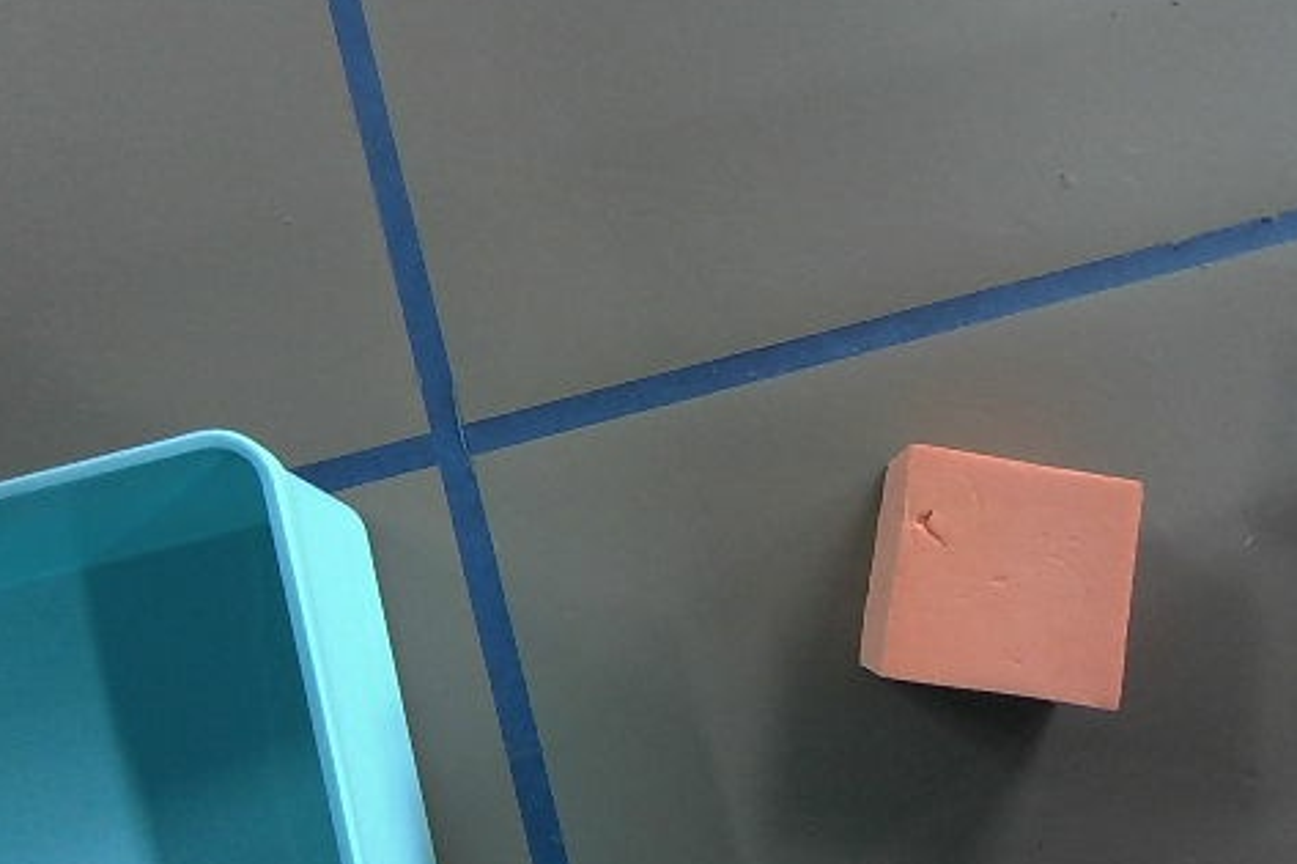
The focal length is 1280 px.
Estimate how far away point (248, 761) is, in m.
0.36
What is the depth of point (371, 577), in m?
0.37
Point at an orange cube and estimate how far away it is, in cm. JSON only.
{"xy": [1004, 558], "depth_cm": 33.2}
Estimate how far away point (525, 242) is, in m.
0.40
